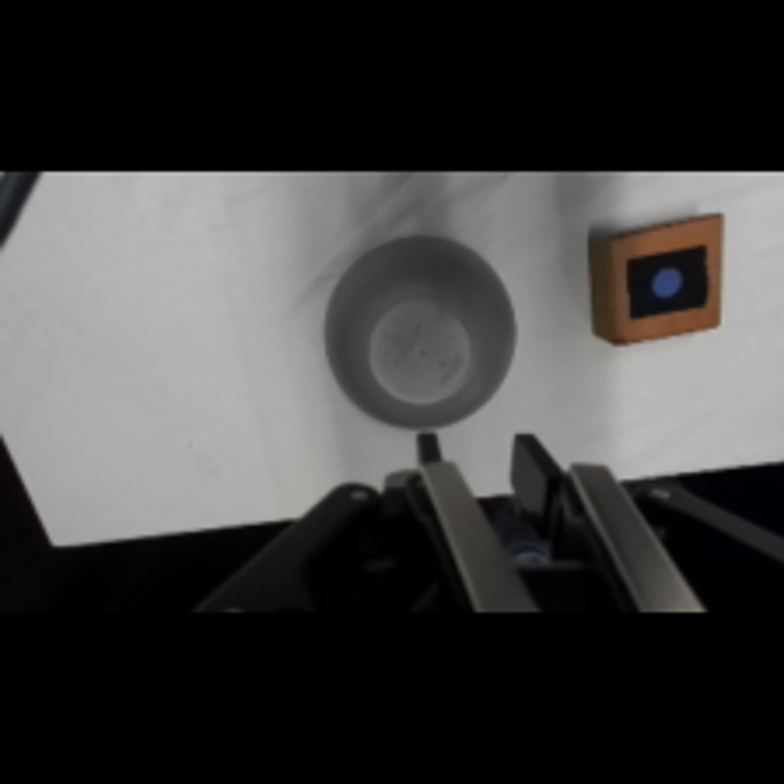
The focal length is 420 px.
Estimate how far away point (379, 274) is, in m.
0.35
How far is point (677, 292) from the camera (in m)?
0.34
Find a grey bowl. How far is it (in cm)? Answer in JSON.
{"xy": [421, 334], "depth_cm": 33.9}
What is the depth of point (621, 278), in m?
0.34
